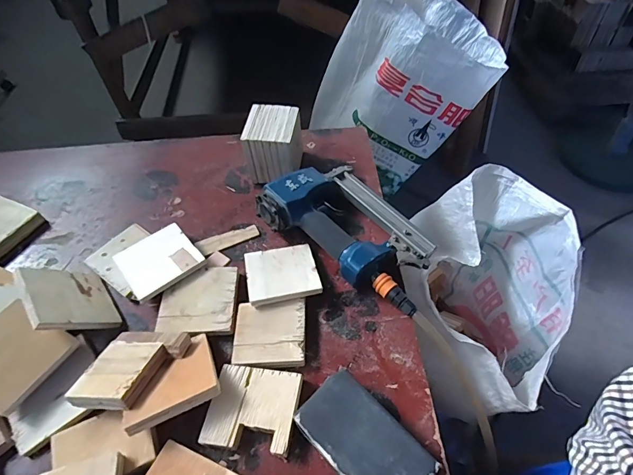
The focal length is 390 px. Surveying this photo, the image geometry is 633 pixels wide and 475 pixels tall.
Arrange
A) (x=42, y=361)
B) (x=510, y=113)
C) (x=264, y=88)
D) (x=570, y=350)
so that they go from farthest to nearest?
(x=510, y=113), (x=264, y=88), (x=570, y=350), (x=42, y=361)

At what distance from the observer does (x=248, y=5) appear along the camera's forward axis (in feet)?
4.12

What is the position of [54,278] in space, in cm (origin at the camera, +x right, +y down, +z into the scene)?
(-30.7, 4.9, 49.7)

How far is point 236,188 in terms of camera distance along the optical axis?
0.65 meters

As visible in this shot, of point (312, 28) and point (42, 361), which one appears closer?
point (42, 361)

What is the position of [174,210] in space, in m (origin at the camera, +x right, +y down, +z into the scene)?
(-0.215, -0.041, 0.624)

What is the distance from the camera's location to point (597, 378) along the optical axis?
97.0 cm

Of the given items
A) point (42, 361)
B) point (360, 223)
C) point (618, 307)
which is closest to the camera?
point (42, 361)

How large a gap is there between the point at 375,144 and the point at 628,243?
0.96 m

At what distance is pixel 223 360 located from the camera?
0.48 m

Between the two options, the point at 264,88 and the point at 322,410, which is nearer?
the point at 322,410

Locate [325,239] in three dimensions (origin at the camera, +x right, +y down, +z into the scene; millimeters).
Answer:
(14, 2, 539)

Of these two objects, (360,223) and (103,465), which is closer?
(103,465)

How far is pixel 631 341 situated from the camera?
1059mm

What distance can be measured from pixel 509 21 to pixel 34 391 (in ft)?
4.11

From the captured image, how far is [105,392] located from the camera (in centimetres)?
40.8

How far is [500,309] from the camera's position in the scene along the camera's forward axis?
72.2cm

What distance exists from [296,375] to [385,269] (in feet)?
0.58

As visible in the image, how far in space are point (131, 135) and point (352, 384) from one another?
1425 mm

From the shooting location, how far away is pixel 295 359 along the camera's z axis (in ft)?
1.49

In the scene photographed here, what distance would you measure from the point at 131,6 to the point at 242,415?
4.811ft

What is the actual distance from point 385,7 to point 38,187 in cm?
76.1

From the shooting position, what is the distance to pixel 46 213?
631mm
